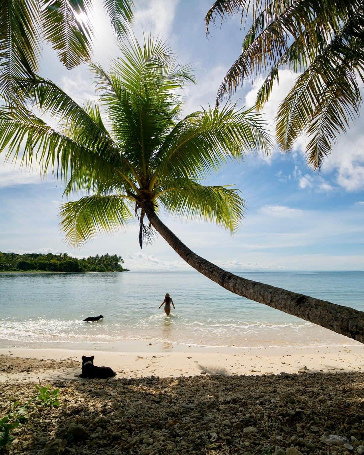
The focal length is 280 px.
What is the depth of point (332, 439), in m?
2.338
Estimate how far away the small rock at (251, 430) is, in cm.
251.6
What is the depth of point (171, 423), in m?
2.698
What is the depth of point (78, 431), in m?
2.447
